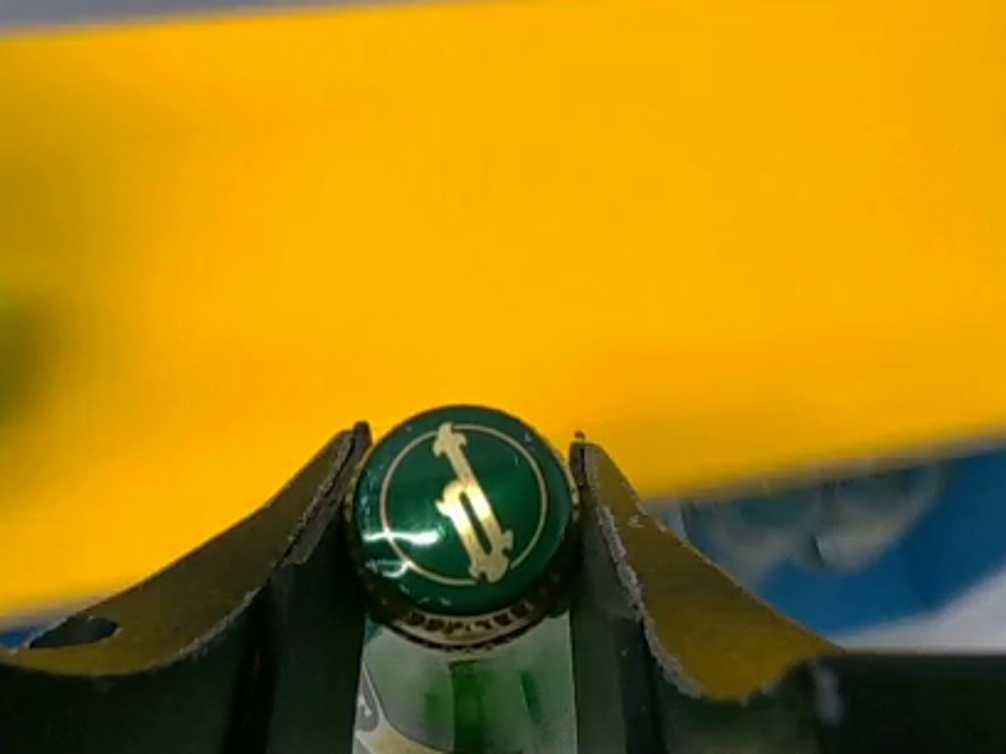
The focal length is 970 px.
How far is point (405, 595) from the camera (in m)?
0.086
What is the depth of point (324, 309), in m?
0.280
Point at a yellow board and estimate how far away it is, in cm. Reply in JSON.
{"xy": [775, 222], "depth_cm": 31.3}
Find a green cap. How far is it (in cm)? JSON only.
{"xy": [462, 501], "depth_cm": 11.4}
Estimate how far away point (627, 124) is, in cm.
32.9
